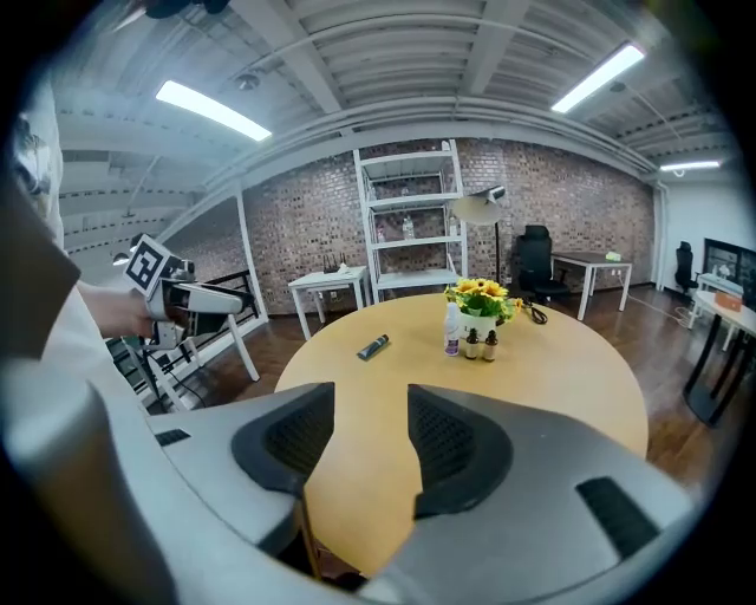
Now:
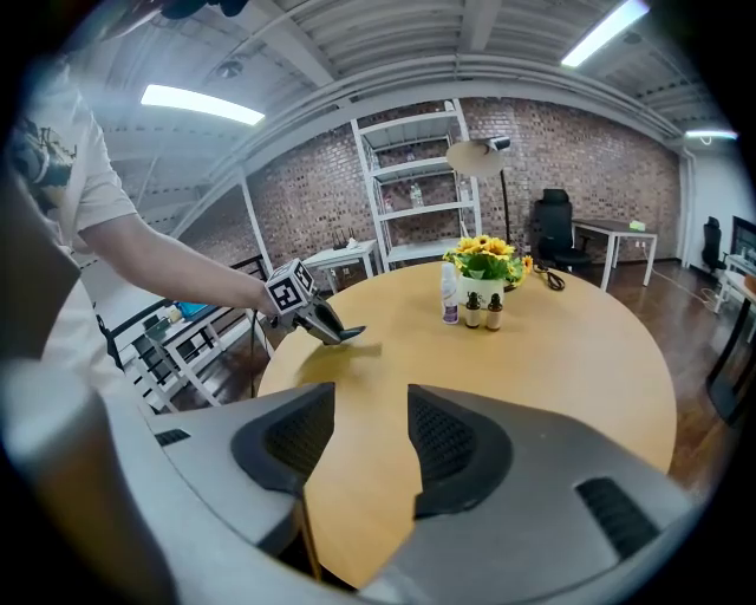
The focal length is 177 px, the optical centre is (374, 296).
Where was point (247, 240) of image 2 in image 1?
[235, 254]
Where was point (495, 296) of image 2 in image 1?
[492, 332]
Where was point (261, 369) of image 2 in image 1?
[242, 389]
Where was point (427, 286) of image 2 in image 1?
[423, 318]
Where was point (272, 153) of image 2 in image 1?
[271, 170]
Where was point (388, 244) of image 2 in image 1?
[377, 271]
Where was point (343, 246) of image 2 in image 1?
[333, 270]
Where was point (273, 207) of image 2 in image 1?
[266, 224]
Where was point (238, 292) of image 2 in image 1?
moved
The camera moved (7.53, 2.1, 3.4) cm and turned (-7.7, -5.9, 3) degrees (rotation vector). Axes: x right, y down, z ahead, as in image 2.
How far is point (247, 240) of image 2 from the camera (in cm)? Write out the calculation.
In image 1: (235, 254)
Lens distortion: too large to triangulate
Estimated depth ≈ 295.7 cm
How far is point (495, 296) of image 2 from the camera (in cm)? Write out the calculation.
In image 1: (492, 332)
Lens distortion: too large to triangulate
Estimated depth ≈ 31.7 cm
